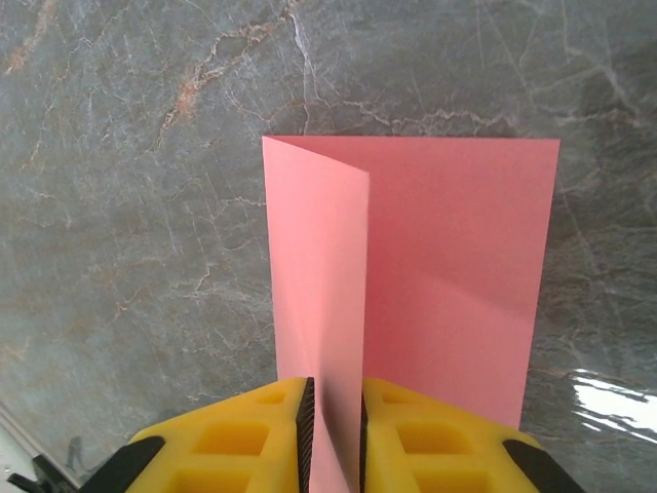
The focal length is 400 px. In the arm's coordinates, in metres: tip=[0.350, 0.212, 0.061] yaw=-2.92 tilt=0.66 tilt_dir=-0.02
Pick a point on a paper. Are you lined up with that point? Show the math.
Paper: at (407, 240)
Where the gripper would land if it went straight down: (334, 394)
Gap right in the image: about -0.001 m
Gap up in the image: about 0.029 m
Image right, in the arm's axes = (cos(yaw), sin(yaw)) = (cos(-2.92), sin(-2.92)) = (-0.976, -0.220)
Image up, in the arm's axes = (-sin(yaw), cos(yaw)) = (0.220, -0.976)
Move = gap right * image right + gap up * image up = -0.001 * (-0.976, -0.220) + 0.029 * (0.220, -0.976) = (0.007, -0.028) m
Goal = tip + move = (0.350, 0.212) + (0.007, -0.028) = (0.357, 0.184) m
Length of the move = sqrt(0.007^2 + (-0.028)^2) = 0.029 m
Lined up (within 0.02 m)? 0.029 >= 0.02, so no
